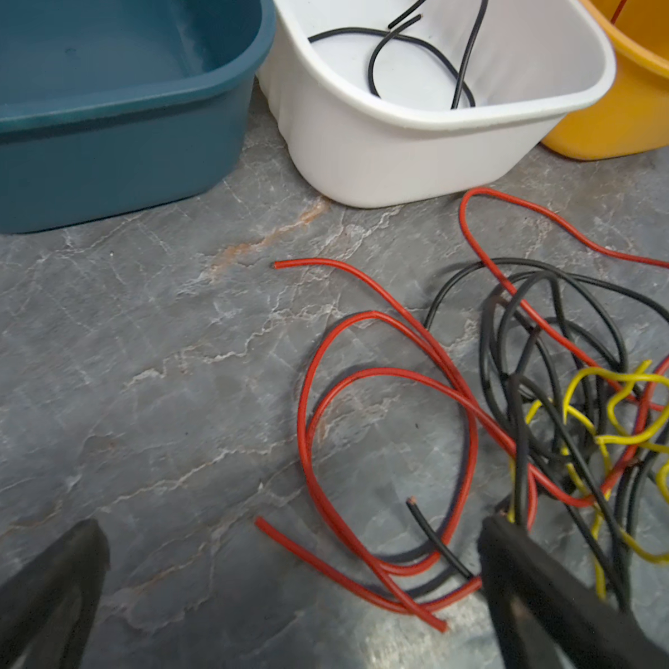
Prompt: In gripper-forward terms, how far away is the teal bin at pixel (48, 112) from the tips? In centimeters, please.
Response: Something like 6.8 cm.

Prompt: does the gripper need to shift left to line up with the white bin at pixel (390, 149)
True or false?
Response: false

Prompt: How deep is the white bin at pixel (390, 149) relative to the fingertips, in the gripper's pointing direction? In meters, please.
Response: Roughly 0.109 m ahead of the tips.

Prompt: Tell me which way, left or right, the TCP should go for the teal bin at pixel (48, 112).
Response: That's left.

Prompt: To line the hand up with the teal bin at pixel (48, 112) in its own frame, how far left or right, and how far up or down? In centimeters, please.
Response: The alignment correction needed for the teal bin at pixel (48, 112) in the tool frame is 6.9 cm left and 9.1 cm up.

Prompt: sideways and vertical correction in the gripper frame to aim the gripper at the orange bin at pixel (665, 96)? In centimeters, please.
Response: It's 20.3 cm right and 10.2 cm up in the gripper's frame.

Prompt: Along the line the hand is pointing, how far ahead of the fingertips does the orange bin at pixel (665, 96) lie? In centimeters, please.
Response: Still 16.4 cm.

